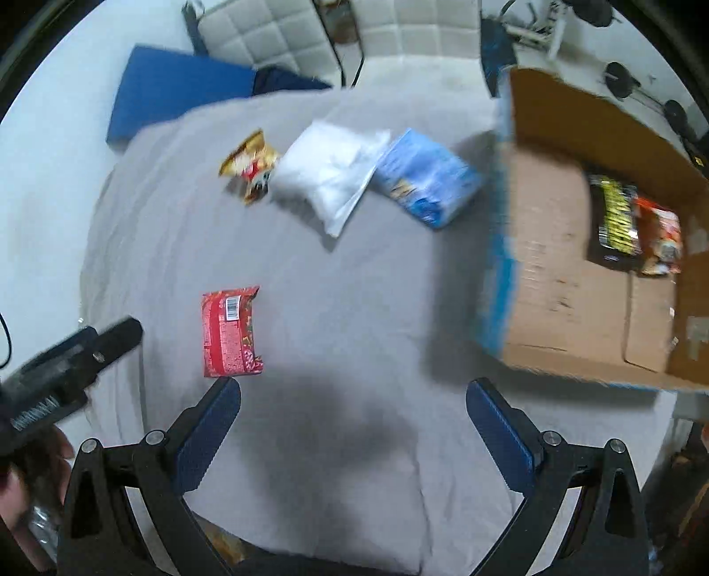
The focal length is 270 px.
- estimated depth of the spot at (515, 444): 6.3 cm
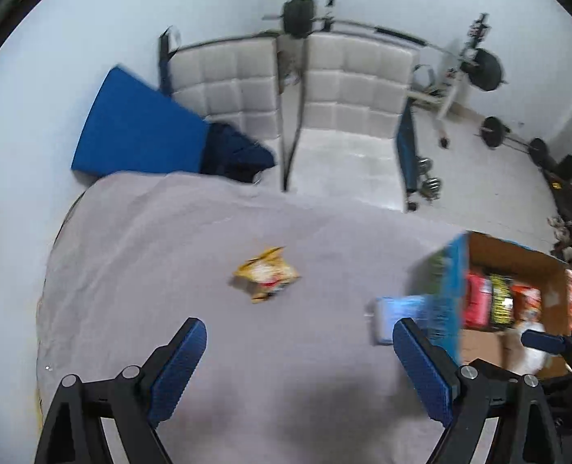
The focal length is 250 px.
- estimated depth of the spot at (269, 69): 67.6 cm
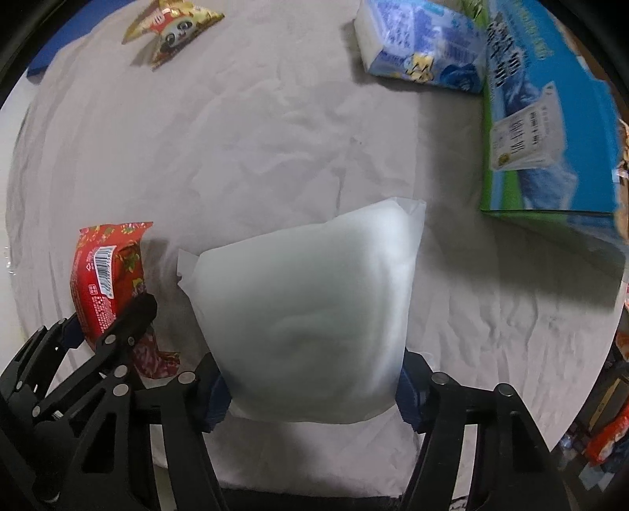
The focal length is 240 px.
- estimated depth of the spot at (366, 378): 8.5 cm
